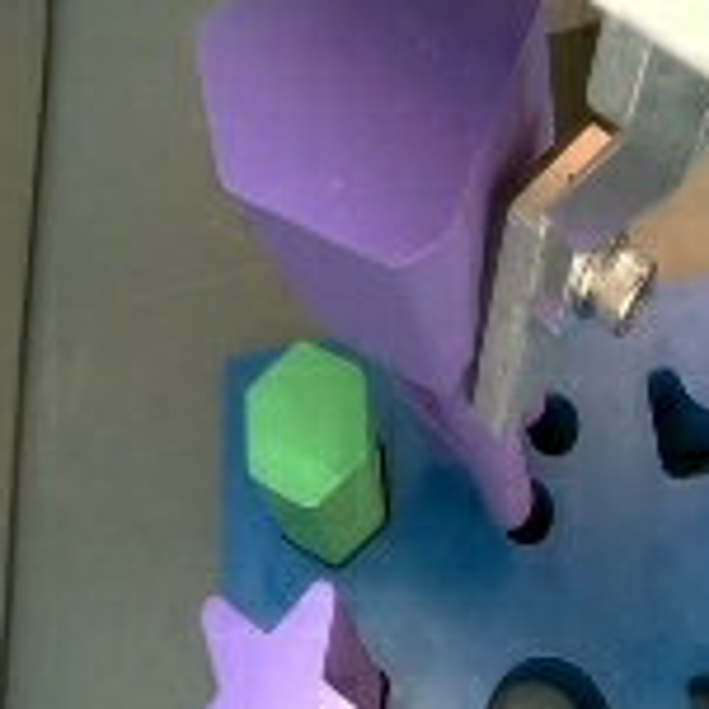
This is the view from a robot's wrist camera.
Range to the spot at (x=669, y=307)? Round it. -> 27 cm
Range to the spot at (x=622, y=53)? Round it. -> 10 cm
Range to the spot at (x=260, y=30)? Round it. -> 13 cm
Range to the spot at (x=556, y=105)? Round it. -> 34 cm
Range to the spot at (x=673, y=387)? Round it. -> 27 cm
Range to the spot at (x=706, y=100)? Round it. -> 9 cm
